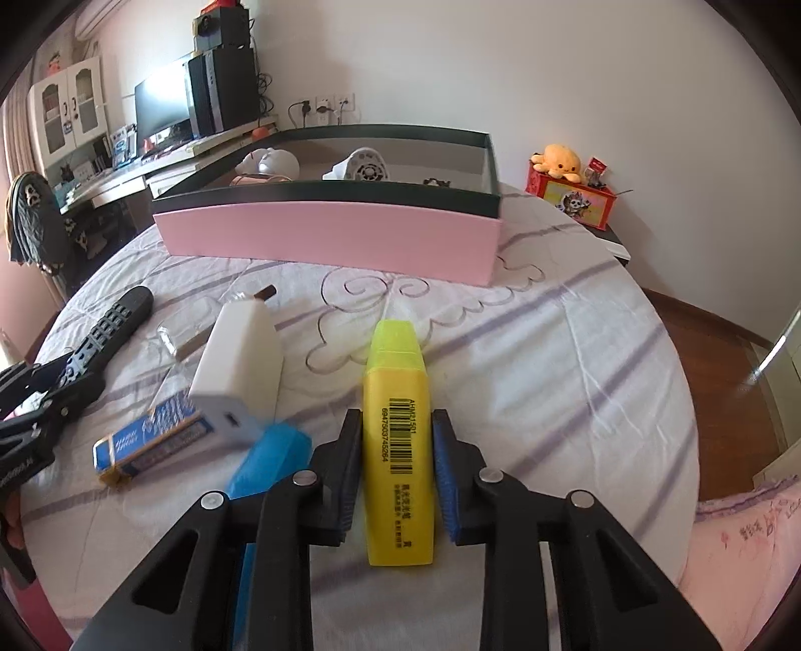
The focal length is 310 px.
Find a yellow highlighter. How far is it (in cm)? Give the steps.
Location: (399, 462)
Endpoints: (363, 443), (431, 441)
Size in pixels = √((431 − 363)² + (443 − 441)²) = 68 px
Real size ≈ 2.3 cm
Depth = focal length × real size ÷ size in pixels = 310 × 2.3 ÷ 68 = 10.5 cm
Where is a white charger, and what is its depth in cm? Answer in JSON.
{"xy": [238, 378], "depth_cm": 9.7}
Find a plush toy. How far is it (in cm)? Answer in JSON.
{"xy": [560, 161], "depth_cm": 82.8}
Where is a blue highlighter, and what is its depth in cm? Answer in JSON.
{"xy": [282, 450], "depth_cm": 10.1}
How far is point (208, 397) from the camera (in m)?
0.094
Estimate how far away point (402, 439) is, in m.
0.101
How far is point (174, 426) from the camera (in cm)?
10.5
